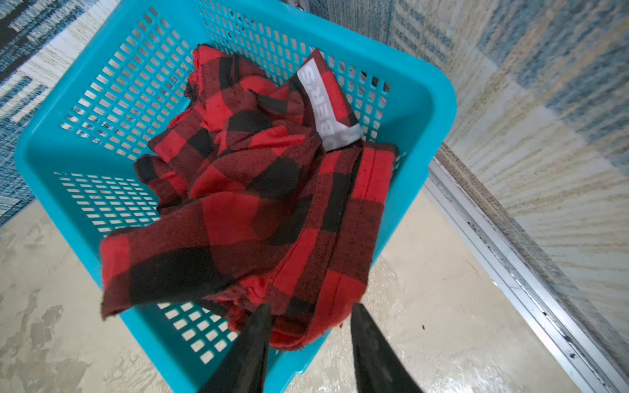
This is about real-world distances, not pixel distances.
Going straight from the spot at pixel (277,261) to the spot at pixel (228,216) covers 44 mm.
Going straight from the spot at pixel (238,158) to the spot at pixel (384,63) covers 129 mm.
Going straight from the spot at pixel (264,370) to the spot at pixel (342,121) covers 179 mm.
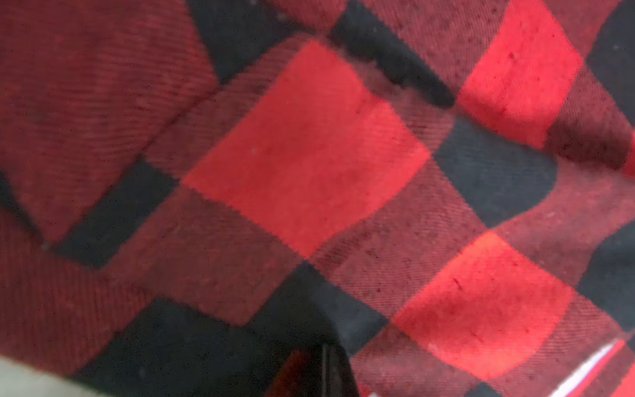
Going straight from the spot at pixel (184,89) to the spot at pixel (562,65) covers 105 mm.
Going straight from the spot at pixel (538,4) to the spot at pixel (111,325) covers 135 mm.
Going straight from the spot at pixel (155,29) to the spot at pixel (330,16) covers 37 mm.
